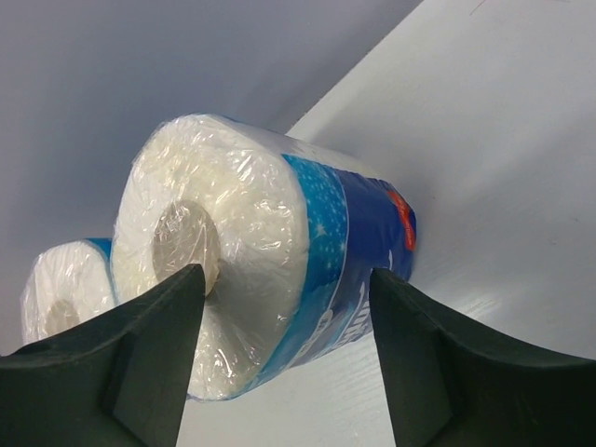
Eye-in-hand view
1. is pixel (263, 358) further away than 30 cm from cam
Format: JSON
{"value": false}
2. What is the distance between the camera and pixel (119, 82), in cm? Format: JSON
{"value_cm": 19.3}
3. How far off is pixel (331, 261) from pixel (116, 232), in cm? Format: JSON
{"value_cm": 9.8}
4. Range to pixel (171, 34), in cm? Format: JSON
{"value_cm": 18.5}
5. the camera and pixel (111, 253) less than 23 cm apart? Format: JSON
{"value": true}
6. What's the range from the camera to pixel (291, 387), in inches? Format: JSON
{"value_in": 10.1}
